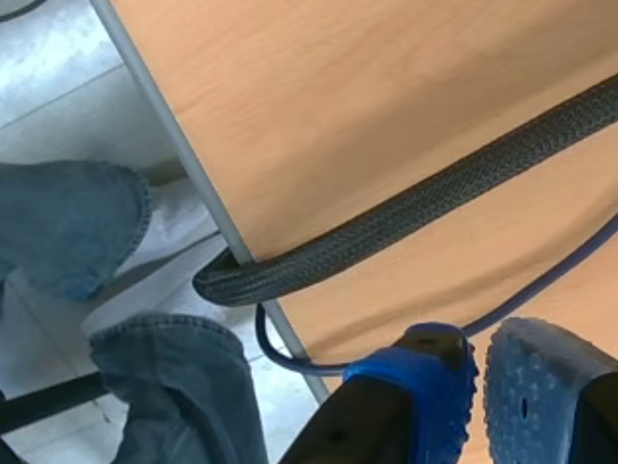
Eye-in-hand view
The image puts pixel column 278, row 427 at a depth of 1.264 m.
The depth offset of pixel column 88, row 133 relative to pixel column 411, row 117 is 0.820 m.
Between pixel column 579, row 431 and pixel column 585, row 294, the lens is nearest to pixel column 579, row 431.
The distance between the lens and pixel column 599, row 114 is 0.265 m.
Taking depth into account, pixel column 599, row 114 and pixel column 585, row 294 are 0.084 m apart.
